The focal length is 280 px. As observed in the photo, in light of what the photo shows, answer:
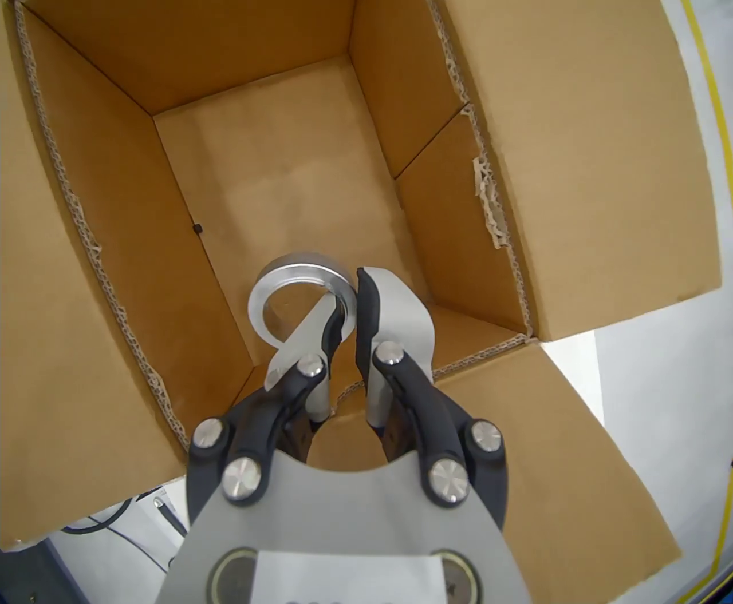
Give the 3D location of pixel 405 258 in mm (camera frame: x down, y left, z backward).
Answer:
(-39, -57, -310)

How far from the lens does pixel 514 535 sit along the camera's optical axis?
0.369 ft

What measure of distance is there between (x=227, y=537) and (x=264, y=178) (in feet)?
0.980

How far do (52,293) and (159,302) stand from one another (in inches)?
2.23

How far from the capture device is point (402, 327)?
0.315 ft

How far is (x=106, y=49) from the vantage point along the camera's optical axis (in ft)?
0.581

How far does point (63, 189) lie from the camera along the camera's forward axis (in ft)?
0.444

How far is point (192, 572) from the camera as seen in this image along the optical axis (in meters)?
0.044

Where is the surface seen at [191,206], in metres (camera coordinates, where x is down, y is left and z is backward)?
(-0.090, 0.170, -0.281)

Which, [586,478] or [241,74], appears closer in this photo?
[586,478]

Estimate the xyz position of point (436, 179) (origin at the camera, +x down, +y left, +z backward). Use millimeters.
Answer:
(-89, -64, -211)

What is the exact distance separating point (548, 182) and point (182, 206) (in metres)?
0.312

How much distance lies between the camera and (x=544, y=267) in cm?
15.7

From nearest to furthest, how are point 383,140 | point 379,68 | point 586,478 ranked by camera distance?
point 586,478 → point 379,68 → point 383,140

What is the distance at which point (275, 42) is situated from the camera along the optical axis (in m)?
0.233

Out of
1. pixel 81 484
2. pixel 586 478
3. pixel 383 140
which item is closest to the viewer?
pixel 586 478

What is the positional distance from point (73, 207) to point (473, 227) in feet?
0.784

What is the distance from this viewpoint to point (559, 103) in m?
0.139

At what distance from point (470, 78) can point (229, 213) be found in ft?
0.806

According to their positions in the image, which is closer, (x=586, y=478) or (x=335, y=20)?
(x=586, y=478)

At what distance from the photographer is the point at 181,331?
197 millimetres

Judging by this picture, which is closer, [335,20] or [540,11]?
[540,11]

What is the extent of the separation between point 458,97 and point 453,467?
0.599 feet
